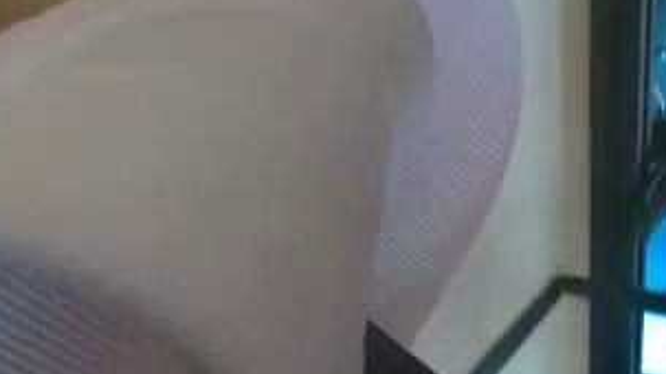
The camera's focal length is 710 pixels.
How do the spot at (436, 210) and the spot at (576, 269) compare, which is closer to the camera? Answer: The spot at (436, 210)
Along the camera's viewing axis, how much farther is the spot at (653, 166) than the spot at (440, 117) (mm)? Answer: 188 mm
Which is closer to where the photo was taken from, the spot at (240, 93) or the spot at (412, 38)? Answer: The spot at (240, 93)
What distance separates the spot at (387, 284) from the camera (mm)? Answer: 159 mm
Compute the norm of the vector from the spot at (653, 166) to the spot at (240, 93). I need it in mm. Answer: 284 mm
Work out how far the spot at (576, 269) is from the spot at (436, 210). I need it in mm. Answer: 203 mm
